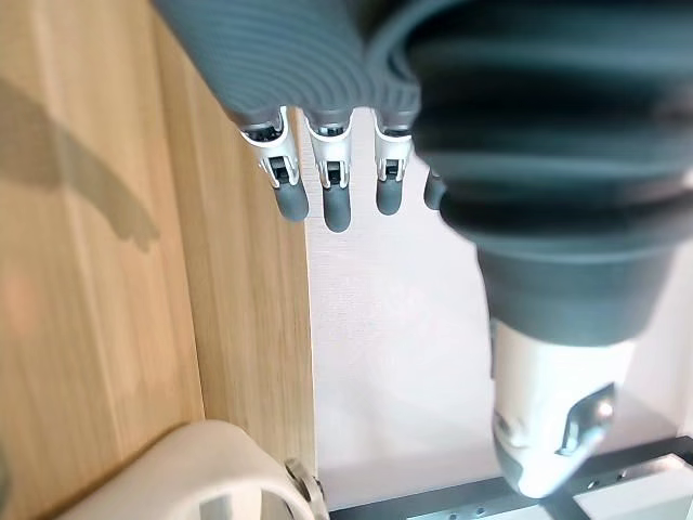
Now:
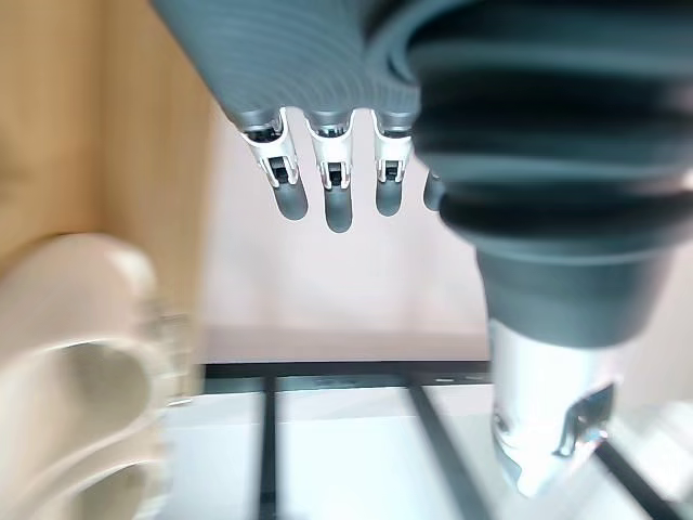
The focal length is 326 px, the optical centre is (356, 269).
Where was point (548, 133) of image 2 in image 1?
on the gripper
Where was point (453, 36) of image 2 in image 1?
on the gripper
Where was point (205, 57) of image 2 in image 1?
on the gripper
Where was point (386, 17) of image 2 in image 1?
on the gripper
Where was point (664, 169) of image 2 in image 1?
on the gripper
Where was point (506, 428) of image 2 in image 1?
on the gripper
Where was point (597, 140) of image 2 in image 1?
on the gripper
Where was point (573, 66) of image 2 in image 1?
on the gripper
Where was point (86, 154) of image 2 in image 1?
[200, 410]
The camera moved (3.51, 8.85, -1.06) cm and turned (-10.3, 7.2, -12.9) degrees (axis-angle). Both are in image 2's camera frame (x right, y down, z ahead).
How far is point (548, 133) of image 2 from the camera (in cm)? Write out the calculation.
Same point in image 1: it moves with the camera, so can't triangulate
Depth ≈ 4.8 cm
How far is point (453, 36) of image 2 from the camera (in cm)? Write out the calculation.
Same point in image 1: it moves with the camera, so can't triangulate
Depth ≈ 4.7 cm
